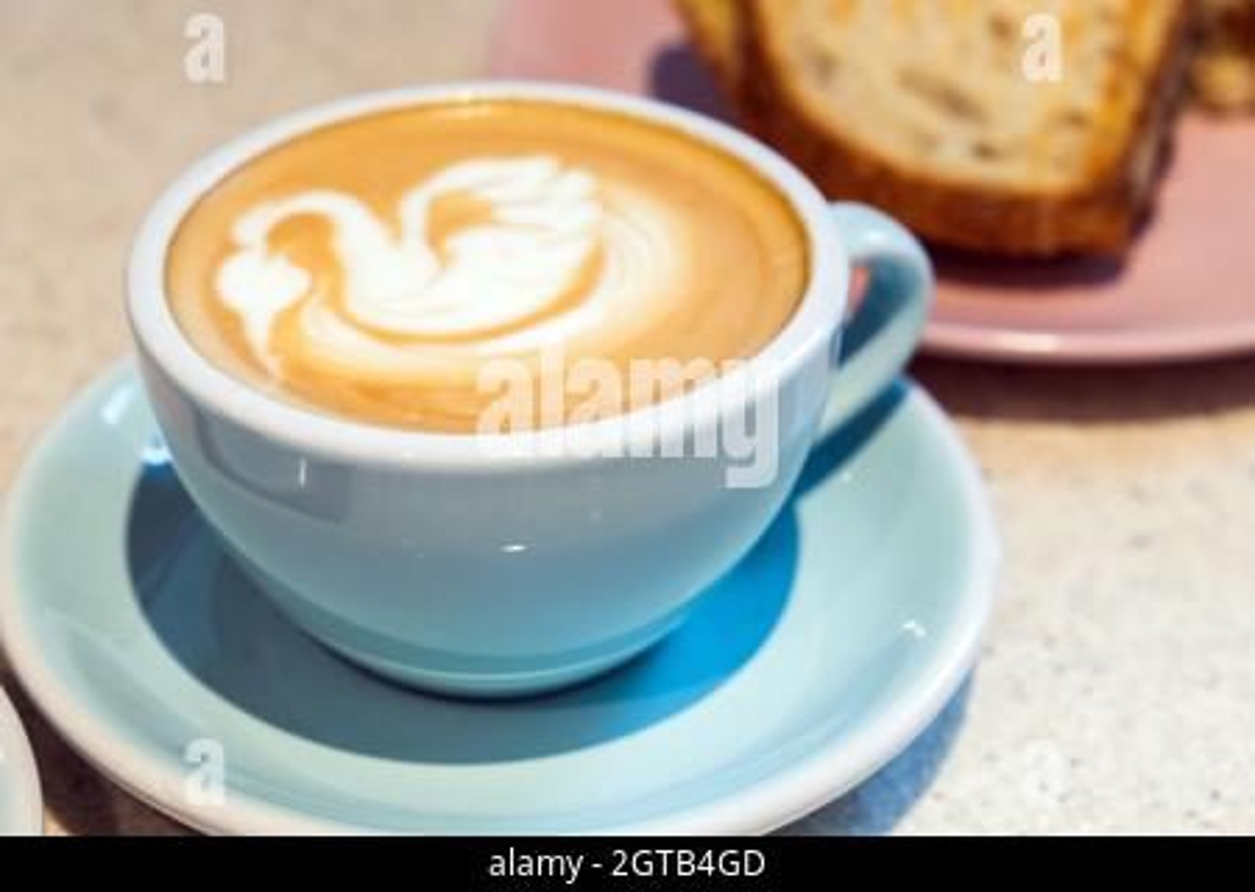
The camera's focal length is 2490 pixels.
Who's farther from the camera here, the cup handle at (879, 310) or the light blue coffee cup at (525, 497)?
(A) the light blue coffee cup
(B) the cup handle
B
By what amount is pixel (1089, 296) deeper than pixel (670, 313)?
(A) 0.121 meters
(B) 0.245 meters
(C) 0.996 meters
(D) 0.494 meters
A
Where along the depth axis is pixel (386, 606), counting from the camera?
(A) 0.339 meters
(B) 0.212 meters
A
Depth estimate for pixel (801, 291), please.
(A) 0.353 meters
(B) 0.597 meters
A
